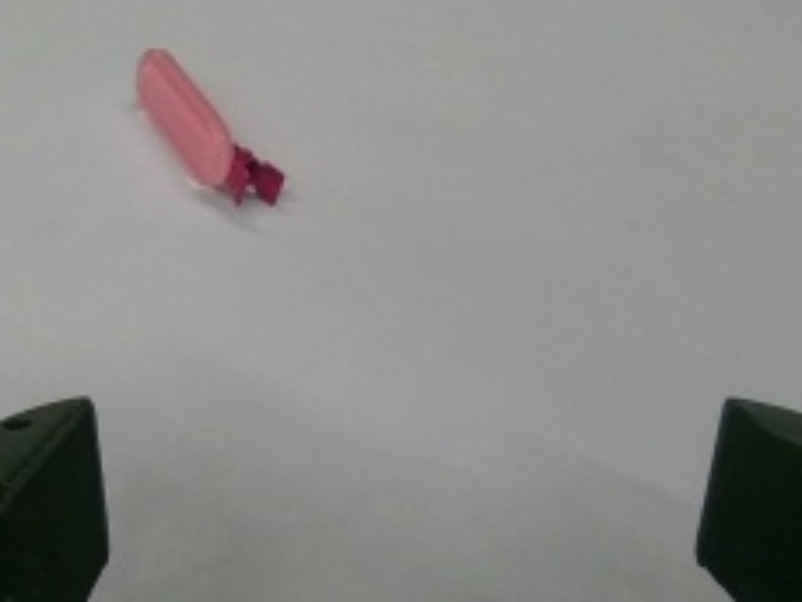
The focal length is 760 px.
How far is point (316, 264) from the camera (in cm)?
16.2
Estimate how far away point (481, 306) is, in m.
0.158
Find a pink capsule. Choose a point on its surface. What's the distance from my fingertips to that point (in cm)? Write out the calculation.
Where the fingertips would meet: pixel (398, 456), depth ≈ 11.2 cm
Pink capsule: pixel (222, 166), depth ≈ 16.7 cm
Forward = object depth - fingertip depth = 16.7 - 11.2 = 5.5 cm
Right of the fingertips ≈ -3.4 cm
Down from the fingertips ≈ -6.0 cm
Straight-line distance = √(forward² + right² + down²) = √(5.5² + (-3.4)² + (-6.0)²) = 8.8 cm
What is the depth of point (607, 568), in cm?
12.4
